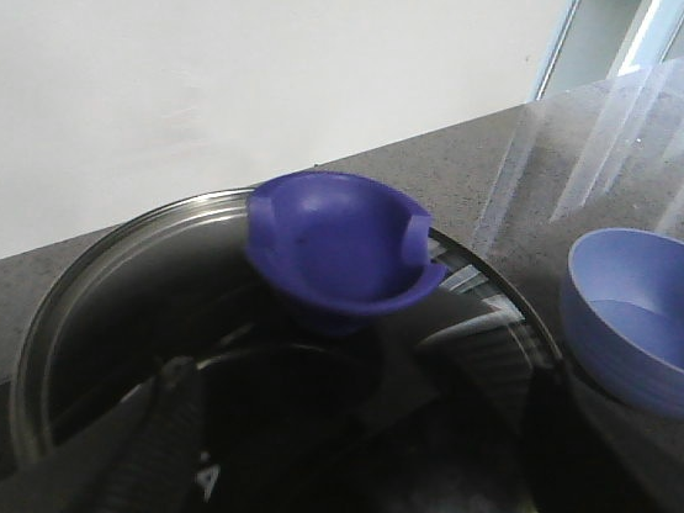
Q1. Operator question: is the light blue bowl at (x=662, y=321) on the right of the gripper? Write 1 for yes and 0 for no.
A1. 1

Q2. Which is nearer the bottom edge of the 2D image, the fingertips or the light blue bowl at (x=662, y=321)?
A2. the fingertips

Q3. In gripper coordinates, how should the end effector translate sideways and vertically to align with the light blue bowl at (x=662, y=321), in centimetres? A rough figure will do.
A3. right 22, down 15

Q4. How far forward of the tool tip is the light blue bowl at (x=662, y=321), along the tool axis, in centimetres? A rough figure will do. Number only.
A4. 30

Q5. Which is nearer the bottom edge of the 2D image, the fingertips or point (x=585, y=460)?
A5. point (x=585, y=460)

